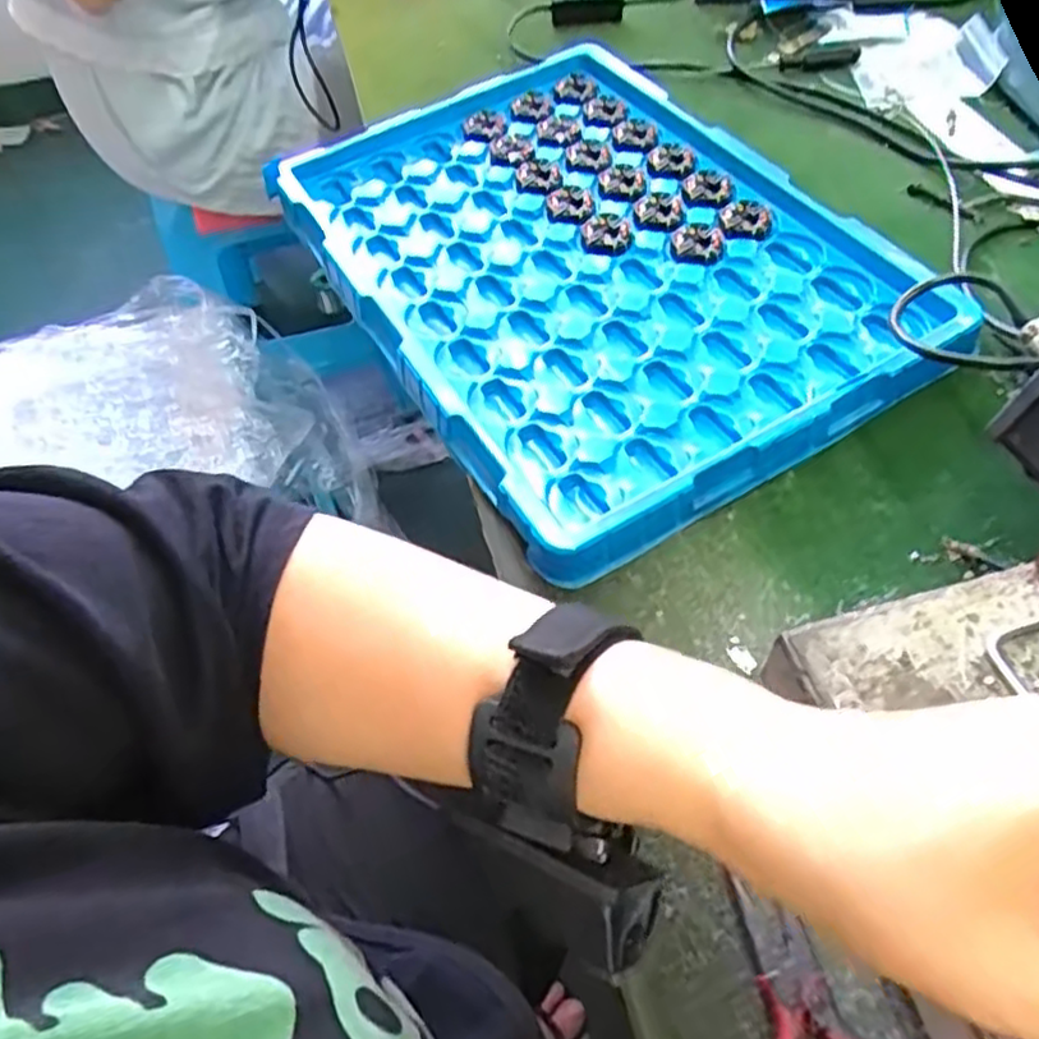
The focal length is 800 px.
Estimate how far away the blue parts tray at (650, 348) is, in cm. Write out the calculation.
Edge pixels: (479, 82), (741, 498)
Physical size ≈ 30.0 cm
Size in pixels = √((741 - 479)² + (498 - 82)²) = 492 px
Distance = focal length × physical size / size in pixels = 800 × 30.0 / 492 = 48.8 cm
